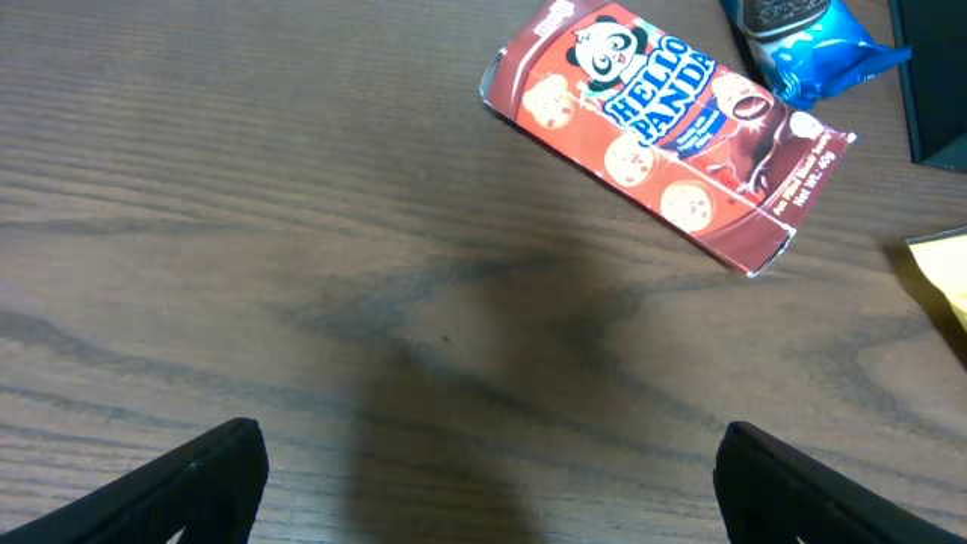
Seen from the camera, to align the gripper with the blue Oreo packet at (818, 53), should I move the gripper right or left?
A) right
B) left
A) right
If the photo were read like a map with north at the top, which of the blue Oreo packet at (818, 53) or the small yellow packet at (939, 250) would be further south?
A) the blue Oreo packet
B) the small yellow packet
B) the small yellow packet
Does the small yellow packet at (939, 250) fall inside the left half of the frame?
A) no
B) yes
A) no
